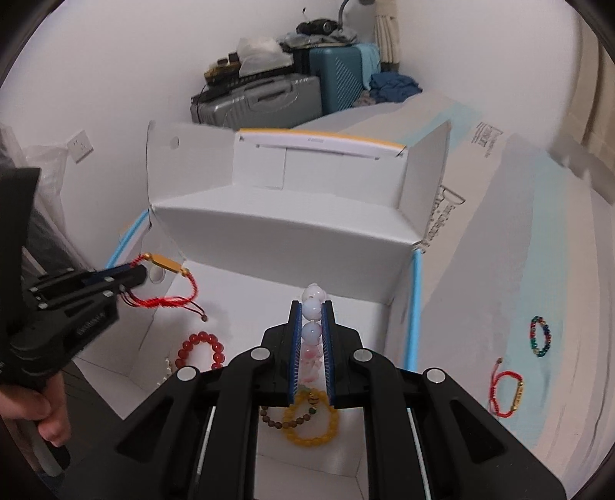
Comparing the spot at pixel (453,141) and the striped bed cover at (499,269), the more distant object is the spot at pixel (453,141).
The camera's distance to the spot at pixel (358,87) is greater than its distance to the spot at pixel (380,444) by 80.5 centimeters.
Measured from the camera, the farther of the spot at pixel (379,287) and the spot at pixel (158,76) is the spot at pixel (158,76).
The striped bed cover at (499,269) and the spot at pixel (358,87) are 91.9 centimeters apart.
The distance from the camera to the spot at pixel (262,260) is 29.1 centimeters.
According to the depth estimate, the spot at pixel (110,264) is 20.9 centimeters from the camera.
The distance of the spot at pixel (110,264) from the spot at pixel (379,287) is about 33.0 centimeters.
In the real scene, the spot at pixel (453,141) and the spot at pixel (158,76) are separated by 103.4 centimeters, point to point.
